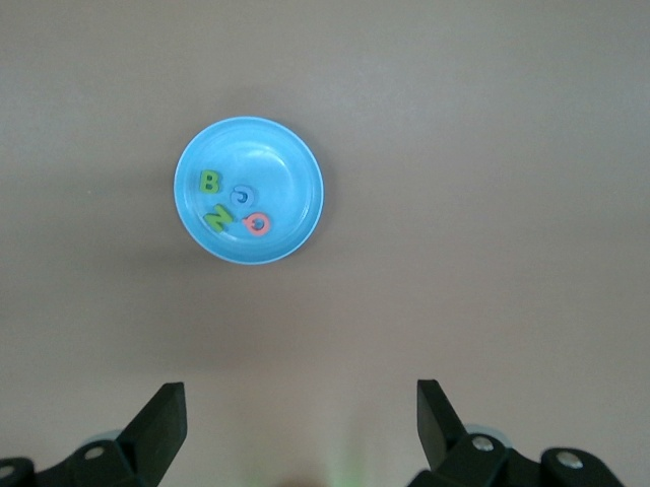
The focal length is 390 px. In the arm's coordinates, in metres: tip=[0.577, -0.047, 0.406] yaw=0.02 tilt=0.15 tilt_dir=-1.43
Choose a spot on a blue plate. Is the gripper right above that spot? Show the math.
Blue plate: pixel (249, 180)
Where the gripper would land: (311, 213)
Offset right in the image ~ -0.084 m
Offset up in the image ~ 0.048 m
Image right, in the arm's axes = (cos(yaw), sin(yaw)) = (cos(0.02), sin(0.02)) = (1.000, 0.020)
Image up, in the arm's axes = (-sin(yaw), cos(yaw)) = (-0.020, 1.000)
Move = offset right * image right + offset up * image up = -0.084 * (1.000, 0.020) + 0.048 * (-0.020, 1.000) = (-0.085, 0.046) m
Goal = tip + move = (0.577, -0.047) + (-0.085, 0.046) = (0.492, -0.001) m
Distance to move = sqrt((-0.085)**2 + 0.046**2) = 0.097 m
Lined up (within 0.02 m)? 0.097 >= 0.02, so no
